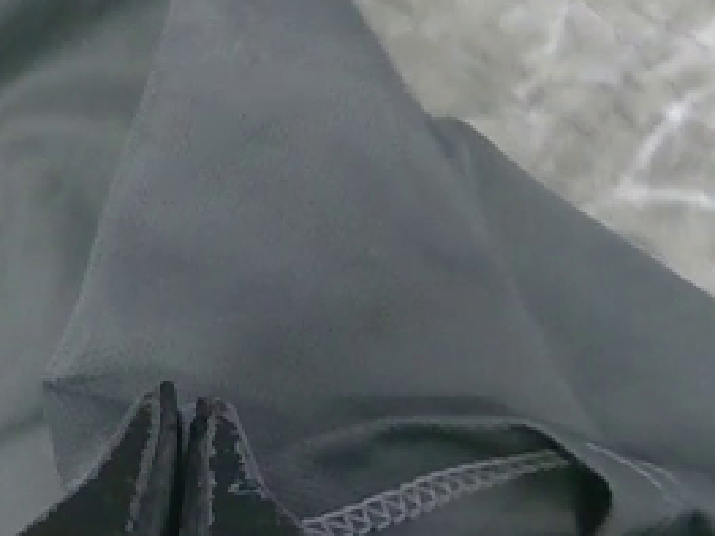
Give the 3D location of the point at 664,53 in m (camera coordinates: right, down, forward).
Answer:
(0.073, -0.052, 0.267)

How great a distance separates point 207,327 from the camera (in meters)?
0.23

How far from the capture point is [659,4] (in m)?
0.27

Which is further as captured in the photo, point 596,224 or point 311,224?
point 596,224

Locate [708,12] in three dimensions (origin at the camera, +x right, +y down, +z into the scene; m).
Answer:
(0.083, -0.061, 0.268)

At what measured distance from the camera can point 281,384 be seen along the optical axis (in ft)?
0.79

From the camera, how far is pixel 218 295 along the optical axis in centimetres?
23.4

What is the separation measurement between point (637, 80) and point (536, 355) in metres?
0.07

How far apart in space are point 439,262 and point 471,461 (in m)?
0.05

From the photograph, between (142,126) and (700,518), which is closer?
(142,126)

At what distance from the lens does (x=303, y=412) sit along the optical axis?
0.24 meters

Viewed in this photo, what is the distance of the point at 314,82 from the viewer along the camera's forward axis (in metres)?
0.24

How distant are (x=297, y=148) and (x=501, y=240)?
57 millimetres

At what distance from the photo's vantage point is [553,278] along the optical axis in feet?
0.88

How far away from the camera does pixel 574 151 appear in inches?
10.51

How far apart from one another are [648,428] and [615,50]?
9.3 centimetres

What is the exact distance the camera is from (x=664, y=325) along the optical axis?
0.28 meters

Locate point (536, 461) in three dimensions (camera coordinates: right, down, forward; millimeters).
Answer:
(42, 46, 258)

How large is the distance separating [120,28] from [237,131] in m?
0.04

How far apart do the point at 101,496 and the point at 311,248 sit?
14.4cm
